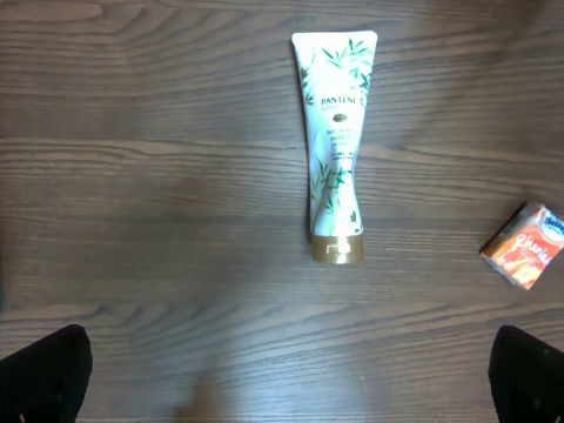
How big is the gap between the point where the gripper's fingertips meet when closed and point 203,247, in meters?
0.294

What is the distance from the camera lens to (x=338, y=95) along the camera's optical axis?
338 mm

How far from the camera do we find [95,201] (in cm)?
36.7

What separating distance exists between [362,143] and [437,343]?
0.748 ft

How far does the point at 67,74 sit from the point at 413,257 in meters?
0.380

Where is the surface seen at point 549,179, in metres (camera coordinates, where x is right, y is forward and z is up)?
(0.279, 0.394, 0.034)

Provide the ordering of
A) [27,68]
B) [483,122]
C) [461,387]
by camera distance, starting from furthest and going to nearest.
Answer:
[461,387]
[483,122]
[27,68]

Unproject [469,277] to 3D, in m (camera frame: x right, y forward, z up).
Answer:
(0.198, 0.401, -0.070)

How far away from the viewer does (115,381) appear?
1.275 feet

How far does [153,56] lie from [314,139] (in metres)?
0.169

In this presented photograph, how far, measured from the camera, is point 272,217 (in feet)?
1.246

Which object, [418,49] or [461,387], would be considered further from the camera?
[461,387]

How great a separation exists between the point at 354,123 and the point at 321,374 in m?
0.258

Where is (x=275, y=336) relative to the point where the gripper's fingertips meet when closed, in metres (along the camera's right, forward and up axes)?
(-0.006, 0.299, -0.095)

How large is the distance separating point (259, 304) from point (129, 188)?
0.172m

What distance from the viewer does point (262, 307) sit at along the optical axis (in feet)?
1.278

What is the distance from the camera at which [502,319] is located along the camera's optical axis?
408 mm

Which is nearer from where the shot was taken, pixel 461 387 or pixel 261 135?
pixel 261 135

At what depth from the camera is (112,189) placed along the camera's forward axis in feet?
1.204

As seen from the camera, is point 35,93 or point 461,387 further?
point 461,387

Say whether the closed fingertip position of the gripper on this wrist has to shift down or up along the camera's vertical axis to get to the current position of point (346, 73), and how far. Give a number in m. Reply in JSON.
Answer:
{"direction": "up", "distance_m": 0.157}

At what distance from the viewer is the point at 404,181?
1.262ft

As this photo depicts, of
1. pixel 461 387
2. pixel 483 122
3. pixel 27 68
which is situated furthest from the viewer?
pixel 461 387

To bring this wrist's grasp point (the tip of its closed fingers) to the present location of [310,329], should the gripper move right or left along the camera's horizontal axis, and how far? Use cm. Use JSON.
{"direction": "right", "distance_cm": 3.1}

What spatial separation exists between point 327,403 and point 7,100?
437mm

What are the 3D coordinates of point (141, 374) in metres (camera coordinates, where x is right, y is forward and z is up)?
(-0.144, 0.389, -0.167)

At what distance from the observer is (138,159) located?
0.365 meters
